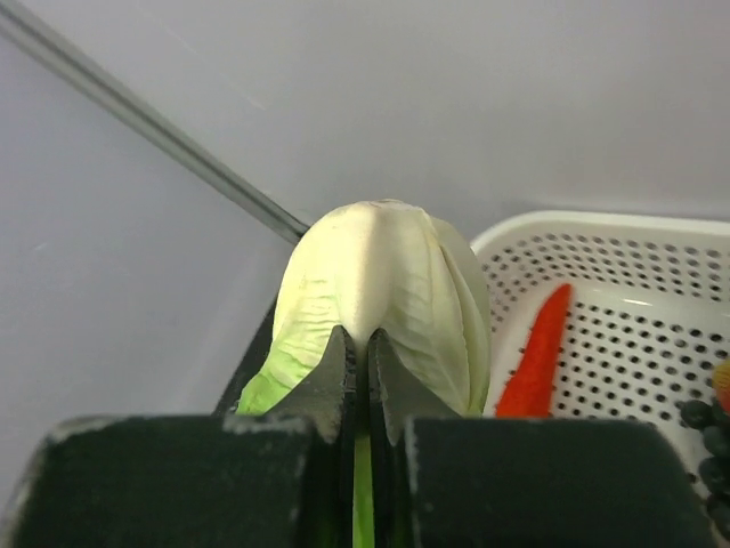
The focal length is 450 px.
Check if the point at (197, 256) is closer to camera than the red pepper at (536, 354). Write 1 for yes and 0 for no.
0

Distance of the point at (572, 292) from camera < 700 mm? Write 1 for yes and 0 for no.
1

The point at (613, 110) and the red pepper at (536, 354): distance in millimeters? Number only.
186

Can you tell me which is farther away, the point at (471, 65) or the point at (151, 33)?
point at (151, 33)

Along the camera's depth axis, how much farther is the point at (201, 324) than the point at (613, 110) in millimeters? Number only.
417

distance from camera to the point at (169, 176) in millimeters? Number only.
589

